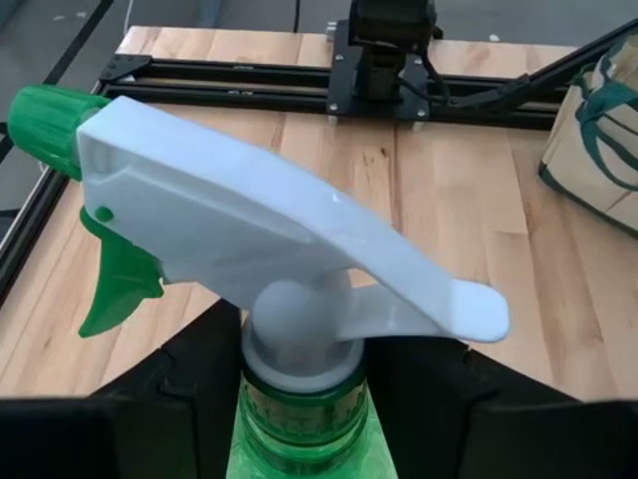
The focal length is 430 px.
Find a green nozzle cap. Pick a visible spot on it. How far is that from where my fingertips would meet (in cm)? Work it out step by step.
Where the fingertips would meet: pixel (304, 318), depth ~ 11.0 cm
Green nozzle cap: pixel (49, 111), depth ~ 7.4 cm
Ahead = object depth - fingertip depth = 7.4 - 11.0 = -3.6 cm
Right of the fingertips ~ -4.7 cm
Down from the fingertips ~ -4.2 cm
Straight-line distance = sqrt(ahead**2 + right**2 + down**2) = sqrt((-3.6)**2 + (-4.7)**2 + (-4.2)**2) = 7.3 cm
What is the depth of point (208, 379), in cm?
7.0
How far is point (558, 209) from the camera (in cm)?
46.7
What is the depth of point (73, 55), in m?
2.175
